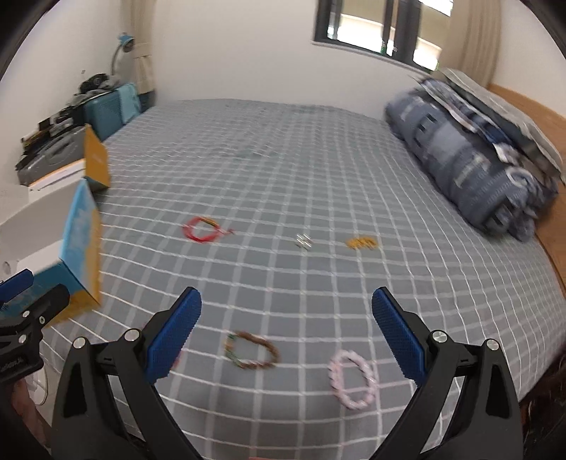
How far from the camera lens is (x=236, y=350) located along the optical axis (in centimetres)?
23.2

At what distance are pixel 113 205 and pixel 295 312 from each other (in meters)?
0.481

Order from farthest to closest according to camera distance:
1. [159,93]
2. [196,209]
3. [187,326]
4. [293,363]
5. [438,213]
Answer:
[159,93], [438,213], [196,209], [293,363], [187,326]

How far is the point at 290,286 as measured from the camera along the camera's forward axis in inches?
12.30

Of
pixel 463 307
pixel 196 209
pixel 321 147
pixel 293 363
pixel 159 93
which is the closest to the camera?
pixel 293 363

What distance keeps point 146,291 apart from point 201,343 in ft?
0.400

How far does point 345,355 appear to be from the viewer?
0.781 feet

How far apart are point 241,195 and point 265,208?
0.248 feet

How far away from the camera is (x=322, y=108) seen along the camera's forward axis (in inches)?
40.28

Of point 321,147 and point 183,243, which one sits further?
point 321,147

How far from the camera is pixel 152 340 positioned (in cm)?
6.1

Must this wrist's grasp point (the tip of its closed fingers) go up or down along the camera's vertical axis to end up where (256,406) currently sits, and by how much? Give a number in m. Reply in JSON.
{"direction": "down", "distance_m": 0.157}

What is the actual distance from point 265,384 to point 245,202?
1.169 feet

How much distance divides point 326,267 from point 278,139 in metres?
0.599

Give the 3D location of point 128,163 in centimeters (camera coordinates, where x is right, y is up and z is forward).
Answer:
(-55.2, 23.1, 57.3)

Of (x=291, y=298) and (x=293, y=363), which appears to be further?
(x=291, y=298)

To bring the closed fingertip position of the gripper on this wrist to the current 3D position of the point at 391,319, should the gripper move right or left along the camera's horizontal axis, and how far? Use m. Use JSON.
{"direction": "right", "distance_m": 0.045}

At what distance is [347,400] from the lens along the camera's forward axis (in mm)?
189

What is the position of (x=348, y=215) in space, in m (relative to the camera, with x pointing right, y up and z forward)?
(0.129, 0.033, 0.462)

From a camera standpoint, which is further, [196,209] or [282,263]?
[196,209]

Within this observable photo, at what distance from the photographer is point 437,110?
0.637 meters

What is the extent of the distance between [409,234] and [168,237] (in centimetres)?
49.0

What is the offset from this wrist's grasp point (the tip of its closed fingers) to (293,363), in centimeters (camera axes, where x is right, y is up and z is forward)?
(0.4, -12.4, 9.8)

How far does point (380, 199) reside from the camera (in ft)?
1.771

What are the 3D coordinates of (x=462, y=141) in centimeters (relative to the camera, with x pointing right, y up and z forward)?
(57.3, 29.4, 50.6)

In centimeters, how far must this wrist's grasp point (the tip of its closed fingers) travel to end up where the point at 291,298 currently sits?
18.0

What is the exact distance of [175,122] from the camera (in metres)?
0.845
